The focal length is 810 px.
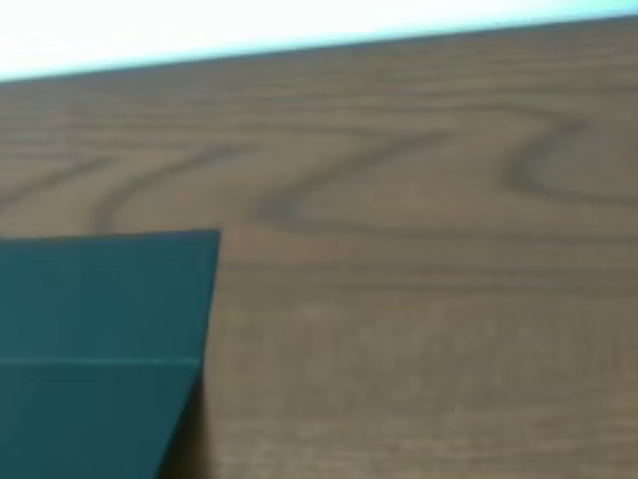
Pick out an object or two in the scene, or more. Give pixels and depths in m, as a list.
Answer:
- lid [55,373]: 0.442 m

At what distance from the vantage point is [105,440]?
1.288 feet

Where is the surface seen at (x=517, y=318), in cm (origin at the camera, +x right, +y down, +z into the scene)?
(9.7, 3.9, 38.7)

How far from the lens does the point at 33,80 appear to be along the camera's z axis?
55.1 centimetres

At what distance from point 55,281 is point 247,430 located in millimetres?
152

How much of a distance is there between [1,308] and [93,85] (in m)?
0.155

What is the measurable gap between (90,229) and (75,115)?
8.5cm

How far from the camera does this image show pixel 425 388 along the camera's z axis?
0.386 m

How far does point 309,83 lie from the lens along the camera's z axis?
0.484 metres

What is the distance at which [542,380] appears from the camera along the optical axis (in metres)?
0.371

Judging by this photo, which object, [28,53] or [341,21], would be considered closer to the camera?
[341,21]

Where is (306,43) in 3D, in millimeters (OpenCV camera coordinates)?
(-7, -120, 511)

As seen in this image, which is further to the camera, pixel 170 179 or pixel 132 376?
pixel 170 179

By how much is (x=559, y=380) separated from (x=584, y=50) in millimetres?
186

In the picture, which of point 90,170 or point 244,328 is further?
point 90,170

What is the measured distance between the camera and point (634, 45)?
43.3cm

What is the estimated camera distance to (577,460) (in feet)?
1.152

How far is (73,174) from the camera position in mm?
507
